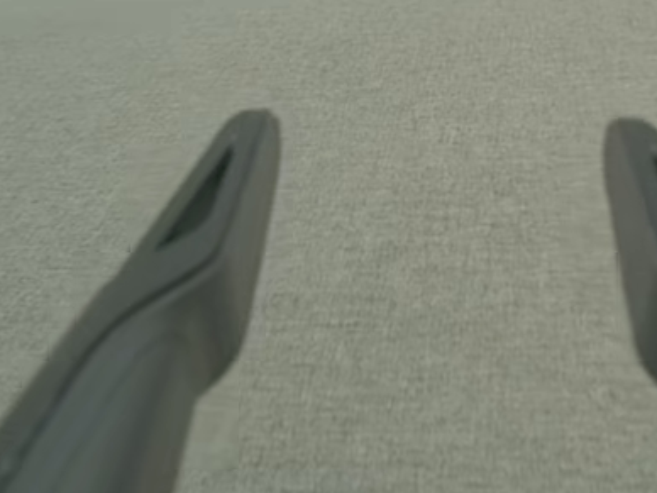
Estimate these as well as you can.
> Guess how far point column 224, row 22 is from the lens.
~408 millimetres
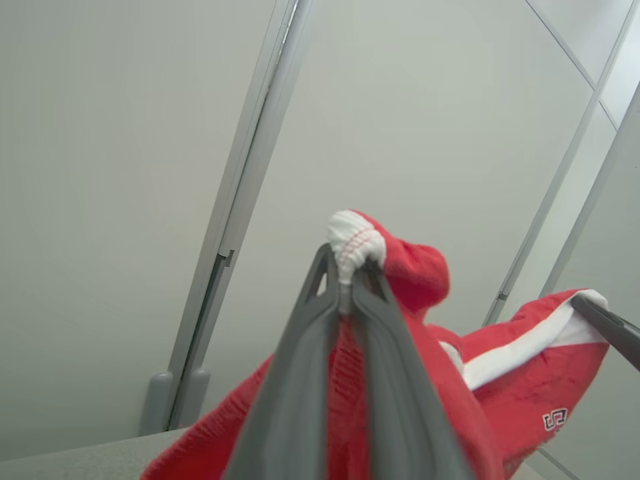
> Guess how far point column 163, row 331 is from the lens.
~620 millimetres
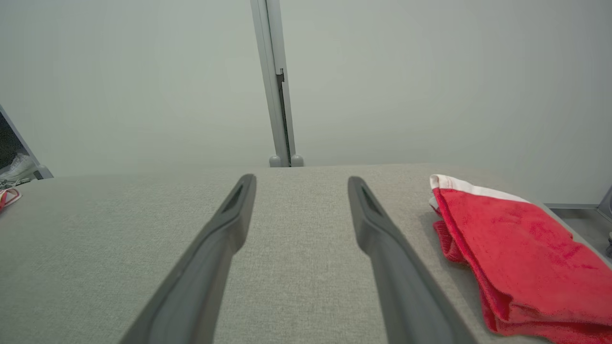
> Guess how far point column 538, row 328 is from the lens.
~173 millimetres
